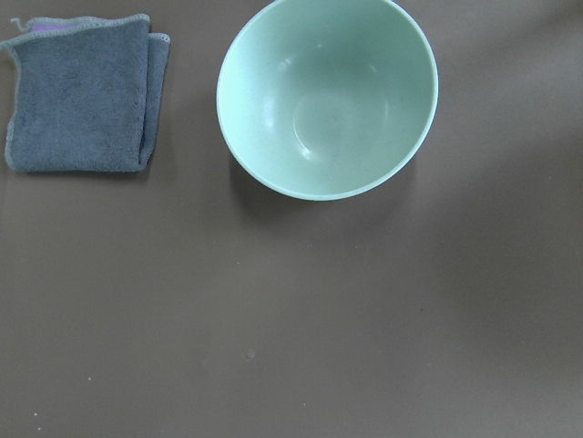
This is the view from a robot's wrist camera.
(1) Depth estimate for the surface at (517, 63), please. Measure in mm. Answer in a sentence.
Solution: Measured from the camera, the surface at (517, 63) is 293mm away.
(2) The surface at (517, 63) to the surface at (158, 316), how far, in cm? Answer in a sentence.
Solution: The distance from the surface at (517, 63) to the surface at (158, 316) is 31.8cm.
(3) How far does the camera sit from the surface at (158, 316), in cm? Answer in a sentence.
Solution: From where the picture was taken, the surface at (158, 316) is about 32.0cm away.
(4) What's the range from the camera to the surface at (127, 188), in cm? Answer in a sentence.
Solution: The depth of the surface at (127, 188) is 33.4cm.
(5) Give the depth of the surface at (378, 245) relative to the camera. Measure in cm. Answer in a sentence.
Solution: Seen from the camera, the surface at (378, 245) lies at a depth of 29.7cm.
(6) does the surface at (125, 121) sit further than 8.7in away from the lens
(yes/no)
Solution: Yes
